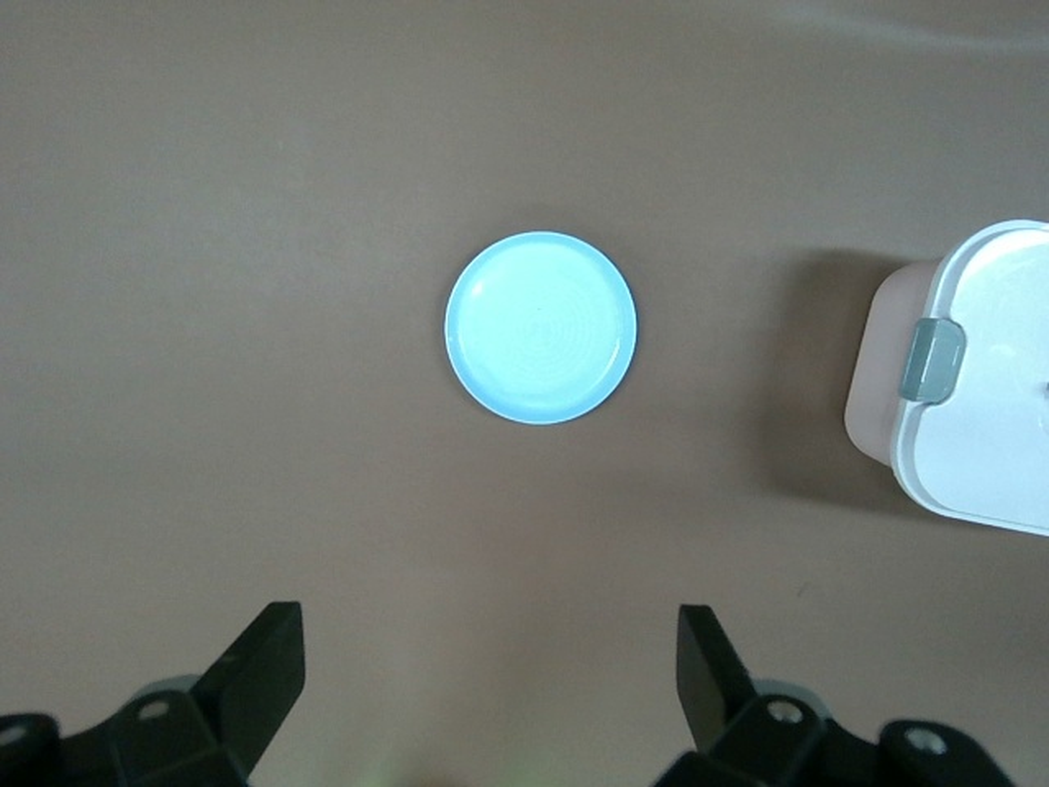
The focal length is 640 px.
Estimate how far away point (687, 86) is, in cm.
60.5
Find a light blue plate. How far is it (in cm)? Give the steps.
Position in the image: (541, 328)
Opposite edges: (445, 327), (636, 327)
Apparent span = 636 - 445 = 191 px
True span: about 18.7 cm
Distance from the camera = focal length * true span / apparent span = 640 * 18.7 / 191 = 62.7 cm
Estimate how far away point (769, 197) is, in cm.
62.0
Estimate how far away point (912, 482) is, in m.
0.507
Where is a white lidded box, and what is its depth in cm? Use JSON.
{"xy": [984, 379], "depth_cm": 49.2}
